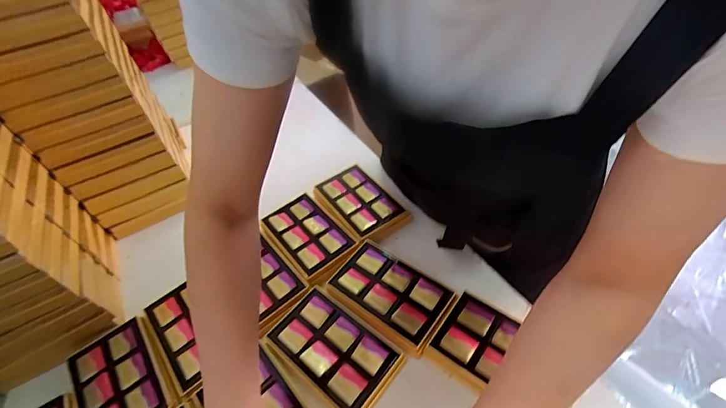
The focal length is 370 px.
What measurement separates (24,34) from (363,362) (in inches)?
21.99

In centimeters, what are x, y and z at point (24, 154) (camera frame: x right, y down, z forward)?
(-49.7, -7.2, 53.6)

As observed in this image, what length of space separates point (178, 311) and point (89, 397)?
139 mm

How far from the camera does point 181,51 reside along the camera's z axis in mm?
1148

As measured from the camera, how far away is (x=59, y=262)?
47.9 cm

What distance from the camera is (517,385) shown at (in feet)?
0.96

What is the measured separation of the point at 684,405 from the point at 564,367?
2.053 feet

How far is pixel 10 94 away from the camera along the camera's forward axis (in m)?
0.50

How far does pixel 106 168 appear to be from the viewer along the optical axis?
2.011ft

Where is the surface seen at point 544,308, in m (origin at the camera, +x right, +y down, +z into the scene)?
(0.163, 0.094, 0.327)

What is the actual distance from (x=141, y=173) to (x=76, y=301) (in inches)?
9.53

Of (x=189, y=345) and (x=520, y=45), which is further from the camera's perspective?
(x=189, y=345)

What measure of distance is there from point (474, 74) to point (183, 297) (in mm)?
525

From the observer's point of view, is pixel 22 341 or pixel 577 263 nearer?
pixel 577 263

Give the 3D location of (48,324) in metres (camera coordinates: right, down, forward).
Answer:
(-0.425, 0.163, 0.493)

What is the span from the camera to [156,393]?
46.4 centimetres

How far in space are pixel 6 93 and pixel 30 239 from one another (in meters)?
0.21

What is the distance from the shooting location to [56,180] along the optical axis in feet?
1.92

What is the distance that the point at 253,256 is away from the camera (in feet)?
1.19

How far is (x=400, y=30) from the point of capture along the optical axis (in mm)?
232

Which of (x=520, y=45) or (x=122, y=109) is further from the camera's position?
(x=122, y=109)

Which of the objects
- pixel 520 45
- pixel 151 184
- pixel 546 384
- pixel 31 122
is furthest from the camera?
pixel 151 184

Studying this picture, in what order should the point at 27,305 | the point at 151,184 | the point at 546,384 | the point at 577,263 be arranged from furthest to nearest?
the point at 151,184 → the point at 27,305 → the point at 577,263 → the point at 546,384
